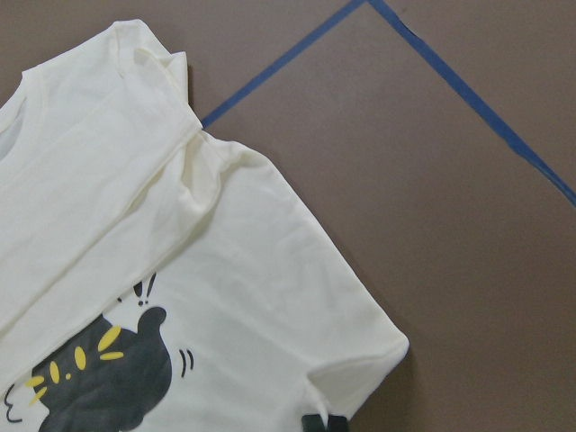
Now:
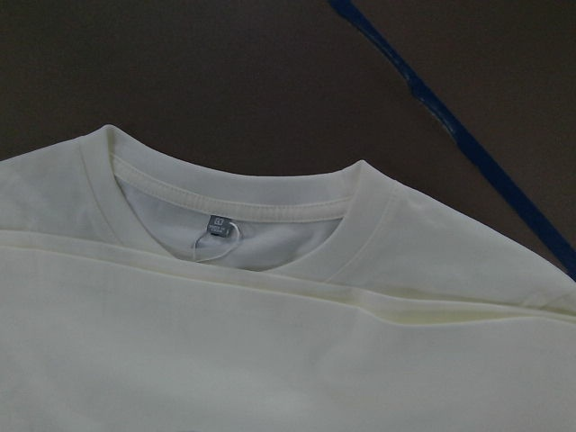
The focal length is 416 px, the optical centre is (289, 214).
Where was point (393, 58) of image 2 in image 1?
[558, 180]
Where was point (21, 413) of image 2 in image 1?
out of view
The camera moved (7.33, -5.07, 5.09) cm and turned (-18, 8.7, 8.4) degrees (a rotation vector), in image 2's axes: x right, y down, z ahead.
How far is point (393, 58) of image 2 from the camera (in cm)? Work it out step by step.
In image 1: (558, 180)
Lens distortion: small
With the camera's turn undone = (558, 180) rotated by (18, -8.7, -8.4) degrees = (478, 13)
Disparity in x = 478 - 393 = 85 px
Pixels from centre = 478 - 289 = 189 px
Depth = (focal length × move right - pixels from centre × move ahead) / disparity = (416 × 7.33 - 189 × 5.09) / 85 = (3049.28 - 962.01) / 85 = 2087.27 / 85 = 24.6 cm
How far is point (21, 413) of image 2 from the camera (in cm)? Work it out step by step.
In image 1: out of view, so can't triangulate
Depth ≈ 30.9 cm
